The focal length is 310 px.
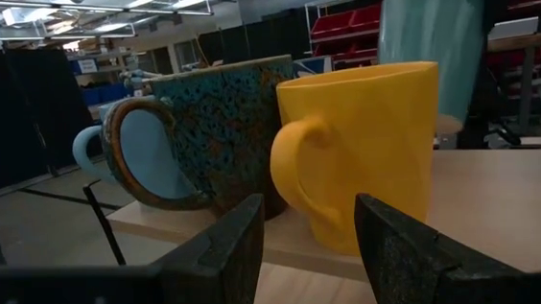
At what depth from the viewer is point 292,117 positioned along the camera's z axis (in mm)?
164

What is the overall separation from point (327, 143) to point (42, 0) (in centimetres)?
589.4

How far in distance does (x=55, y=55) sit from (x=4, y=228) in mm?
1969

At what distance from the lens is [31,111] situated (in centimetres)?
353.8

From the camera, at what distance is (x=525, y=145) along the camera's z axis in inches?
23.60

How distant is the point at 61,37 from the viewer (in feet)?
15.287

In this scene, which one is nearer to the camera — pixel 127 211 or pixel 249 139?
pixel 249 139

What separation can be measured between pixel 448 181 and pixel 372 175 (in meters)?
0.130

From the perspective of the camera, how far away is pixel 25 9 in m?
4.529

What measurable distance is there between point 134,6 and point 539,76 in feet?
16.978

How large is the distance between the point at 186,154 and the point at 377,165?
4.85 inches

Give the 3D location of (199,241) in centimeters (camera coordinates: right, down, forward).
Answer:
(-1.6, 2.0, 7.0)

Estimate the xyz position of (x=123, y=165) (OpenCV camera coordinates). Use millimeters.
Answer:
(-84, 8, 182)

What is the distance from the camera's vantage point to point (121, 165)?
18.1 cm

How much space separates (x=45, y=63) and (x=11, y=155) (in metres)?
1.073

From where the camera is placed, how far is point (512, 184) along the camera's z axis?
22.1 cm

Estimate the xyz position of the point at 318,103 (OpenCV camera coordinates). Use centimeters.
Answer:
(2.3, -2.3, 14.8)

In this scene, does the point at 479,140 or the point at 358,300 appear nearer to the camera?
the point at 358,300

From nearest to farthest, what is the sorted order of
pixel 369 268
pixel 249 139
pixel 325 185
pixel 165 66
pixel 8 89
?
pixel 369 268 < pixel 325 185 < pixel 249 139 < pixel 8 89 < pixel 165 66

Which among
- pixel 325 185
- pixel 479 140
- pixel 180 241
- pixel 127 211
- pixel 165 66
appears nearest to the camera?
pixel 325 185

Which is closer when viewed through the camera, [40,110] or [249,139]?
[249,139]

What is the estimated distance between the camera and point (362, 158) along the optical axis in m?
0.150

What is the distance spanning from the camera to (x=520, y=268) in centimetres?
14.5
